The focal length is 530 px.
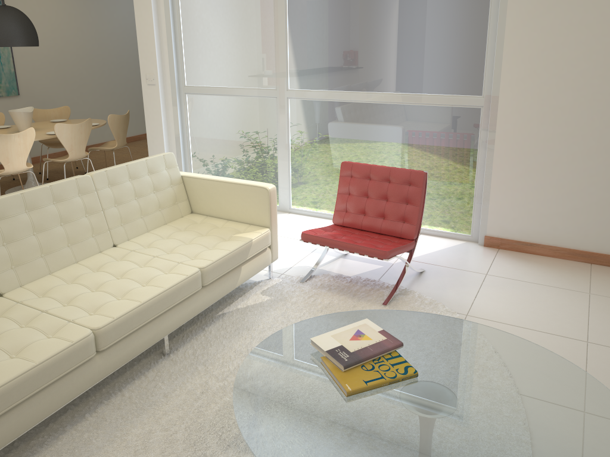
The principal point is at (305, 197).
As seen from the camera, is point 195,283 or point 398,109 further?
point 398,109

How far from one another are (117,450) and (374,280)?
2151 millimetres

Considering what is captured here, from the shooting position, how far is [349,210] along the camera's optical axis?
162 inches

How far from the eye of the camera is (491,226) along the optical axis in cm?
451

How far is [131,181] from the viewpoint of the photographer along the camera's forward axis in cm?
367

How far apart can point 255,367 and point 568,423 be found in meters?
1.21

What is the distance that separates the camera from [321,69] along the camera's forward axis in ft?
16.2

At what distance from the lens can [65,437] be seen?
240 cm

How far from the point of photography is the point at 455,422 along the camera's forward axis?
1.90 m

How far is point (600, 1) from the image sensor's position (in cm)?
373

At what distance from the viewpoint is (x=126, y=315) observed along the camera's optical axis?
104 inches

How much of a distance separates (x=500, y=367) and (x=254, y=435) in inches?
42.2

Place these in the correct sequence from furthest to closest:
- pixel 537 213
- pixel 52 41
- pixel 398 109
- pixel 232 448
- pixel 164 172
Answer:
pixel 52 41
pixel 398 109
pixel 537 213
pixel 164 172
pixel 232 448

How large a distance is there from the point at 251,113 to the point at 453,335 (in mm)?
3574

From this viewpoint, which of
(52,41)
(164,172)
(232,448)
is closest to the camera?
(232,448)

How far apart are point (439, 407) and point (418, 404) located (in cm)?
8

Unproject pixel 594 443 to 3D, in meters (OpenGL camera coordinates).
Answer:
(0.98, -0.84, -1.80)

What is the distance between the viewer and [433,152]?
4643mm

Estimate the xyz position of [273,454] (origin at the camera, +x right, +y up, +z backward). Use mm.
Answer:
(-105, -861, -1765)

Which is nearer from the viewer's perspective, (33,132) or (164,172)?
(164,172)

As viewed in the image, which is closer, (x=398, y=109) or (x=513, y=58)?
(x=513, y=58)

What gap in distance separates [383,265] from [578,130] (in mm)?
1805

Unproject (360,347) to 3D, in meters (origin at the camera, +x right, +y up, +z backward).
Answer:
(0.24, -0.65, -2.28)
